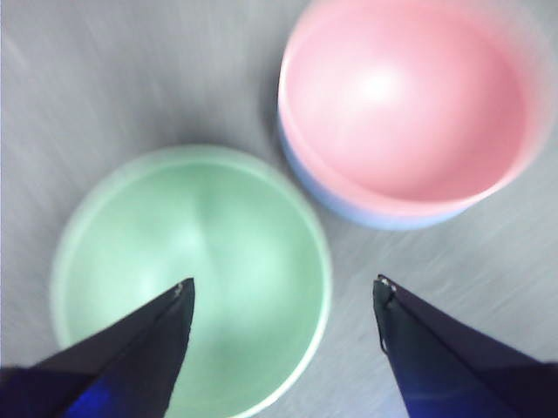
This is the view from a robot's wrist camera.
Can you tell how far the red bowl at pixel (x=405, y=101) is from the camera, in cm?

30.6cm.

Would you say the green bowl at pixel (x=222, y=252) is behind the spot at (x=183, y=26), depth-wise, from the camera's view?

Nope.

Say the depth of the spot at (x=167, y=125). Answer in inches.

12.5in.

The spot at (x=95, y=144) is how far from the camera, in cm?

31.2cm.

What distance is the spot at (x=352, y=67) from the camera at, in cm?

30.3cm.

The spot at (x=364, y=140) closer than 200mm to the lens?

Nope.

